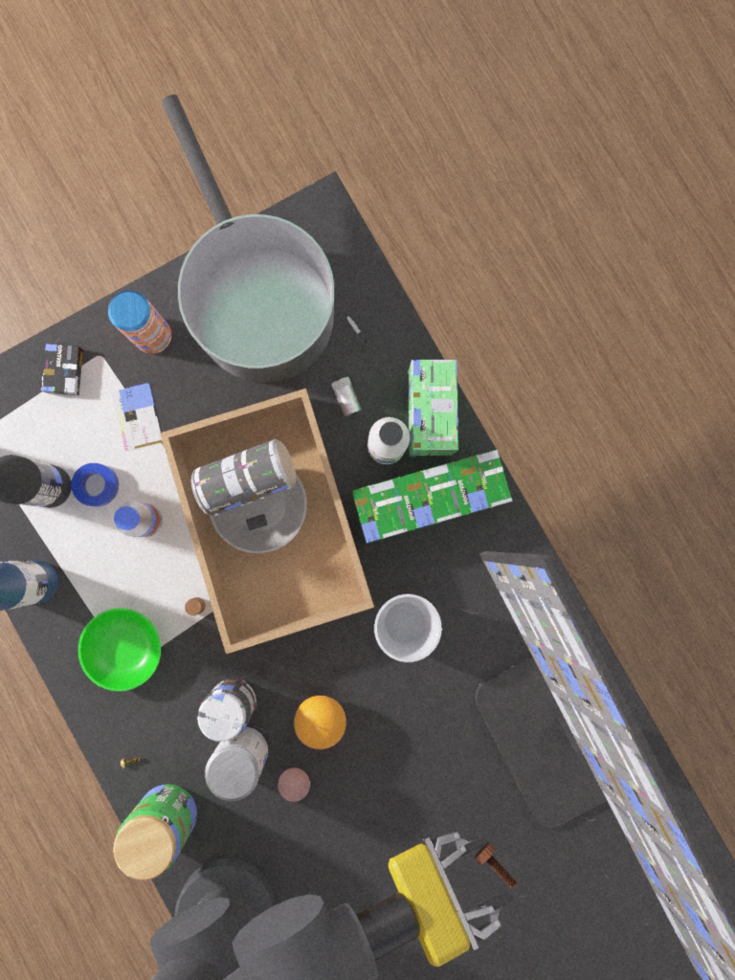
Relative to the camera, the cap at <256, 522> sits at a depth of 116 centimeters.
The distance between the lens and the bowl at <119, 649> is 117 centimeters.
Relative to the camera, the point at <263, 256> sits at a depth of 121 centimeters.
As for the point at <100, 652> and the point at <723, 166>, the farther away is the point at <723, 166>.
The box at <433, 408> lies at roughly 113 centimeters from the camera.
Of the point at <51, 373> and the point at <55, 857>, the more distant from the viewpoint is the point at <55, 857>.
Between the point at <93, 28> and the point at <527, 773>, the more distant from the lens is the point at <93, 28>.
